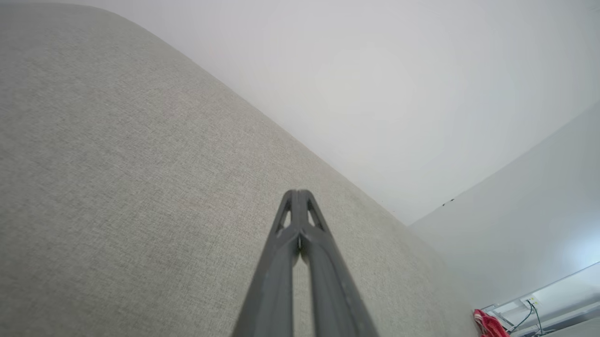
Would you say the small red scrap @ (490, 324) is behind the point at (75, 98), depth-wise, from the camera's view? True or false?
True
The point at (291, 57) is further than the point at (369, 245) by how much, in inches? Number only.
8.3
What's the distance between the point at (87, 184) and the small red scrap @ (490, 324), in inches? Number only.
28.0
Between the point at (87, 184) and the point at (337, 210), which is further from where the shot was taken?
point at (337, 210)
What's the camera's distance to the point at (174, 163), in inches? Number only.
9.2
How far away does the point at (520, 124) sit from the point where this was shot, in inches? Number only.
25.9
